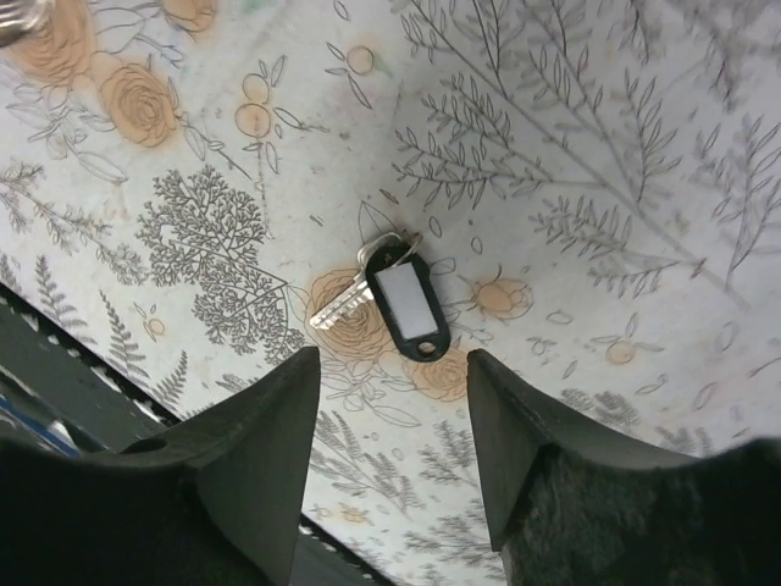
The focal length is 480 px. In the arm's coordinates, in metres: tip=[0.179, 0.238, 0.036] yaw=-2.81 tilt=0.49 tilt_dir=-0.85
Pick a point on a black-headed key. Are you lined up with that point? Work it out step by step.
Black-headed key: pixel (409, 305)
Spot straight below the gripper: (409, 316)
Offset right in the image ≈ -0.001 m
Offset up in the image ≈ 0.004 m
Image right, in the arm's axes = (cos(yaw), sin(yaw)) = (cos(-2.81), sin(-2.81)) = (-0.946, -0.326)
Image up, in the arm's axes = (-sin(yaw), cos(yaw)) = (0.326, -0.946)
Move = offset right × image right + offset up × image up = -0.001 × (-0.946, -0.326) + 0.004 × (0.326, -0.946) = (0.002, -0.003) m
Goal = tip + move = (0.179, 0.238) + (0.002, -0.003) = (0.181, 0.235) m
Length of the move = √(0.002² + (-0.003)²) = 0.004 m
Lined up (within 0.02 m)? 0.004 < 0.02, so yes
